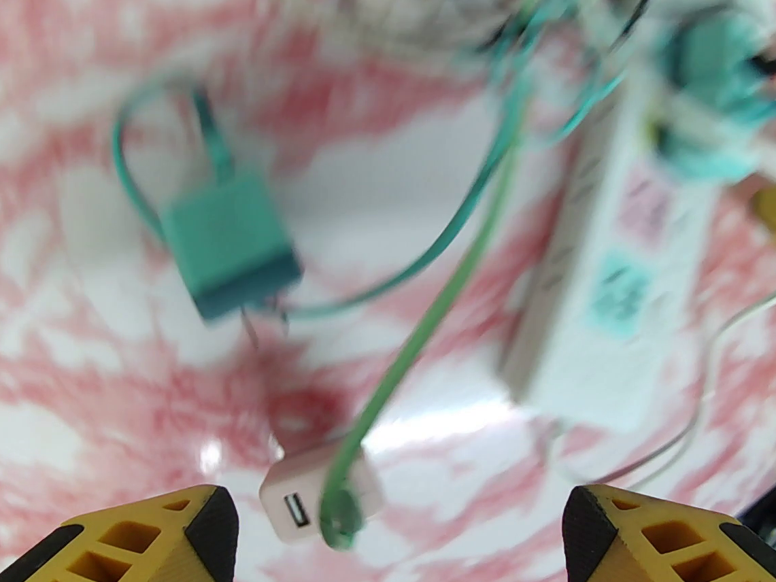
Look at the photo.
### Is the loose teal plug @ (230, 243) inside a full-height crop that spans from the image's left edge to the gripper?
Yes

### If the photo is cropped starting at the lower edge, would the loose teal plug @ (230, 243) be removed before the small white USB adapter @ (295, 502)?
No

